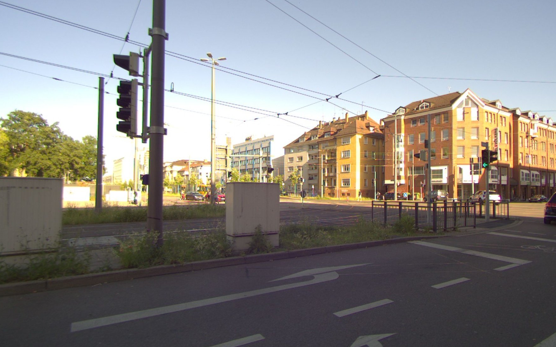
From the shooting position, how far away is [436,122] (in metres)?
59.6

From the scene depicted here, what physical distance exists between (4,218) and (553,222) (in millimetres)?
17450

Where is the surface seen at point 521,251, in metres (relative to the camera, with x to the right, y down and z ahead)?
(5.36, 1.65, 6.79)

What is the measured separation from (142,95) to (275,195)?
141 inches

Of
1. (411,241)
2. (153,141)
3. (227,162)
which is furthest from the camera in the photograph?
(227,162)

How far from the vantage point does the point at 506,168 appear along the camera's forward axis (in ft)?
212

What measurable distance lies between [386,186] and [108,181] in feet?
175

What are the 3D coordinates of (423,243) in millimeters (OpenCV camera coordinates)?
(3471, 1611, 7358)

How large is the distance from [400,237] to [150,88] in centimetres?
673

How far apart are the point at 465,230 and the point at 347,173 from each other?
216 ft

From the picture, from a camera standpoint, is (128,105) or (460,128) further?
(460,128)

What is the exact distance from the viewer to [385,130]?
67.2 metres

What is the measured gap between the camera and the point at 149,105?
18.9ft

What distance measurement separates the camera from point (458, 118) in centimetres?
5754

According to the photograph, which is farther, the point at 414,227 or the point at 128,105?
the point at 414,227

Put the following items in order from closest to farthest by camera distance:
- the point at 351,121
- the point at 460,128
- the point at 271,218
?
1. the point at 271,218
2. the point at 460,128
3. the point at 351,121

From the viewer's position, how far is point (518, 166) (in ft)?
215

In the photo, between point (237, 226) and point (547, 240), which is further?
point (547, 240)

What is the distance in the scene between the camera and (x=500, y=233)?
9299 millimetres

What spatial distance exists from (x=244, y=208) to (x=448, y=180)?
197 feet

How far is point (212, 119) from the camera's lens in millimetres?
31132

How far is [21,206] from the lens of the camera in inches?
179

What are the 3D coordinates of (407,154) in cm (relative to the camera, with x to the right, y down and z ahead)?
(2685, -375, 6452)
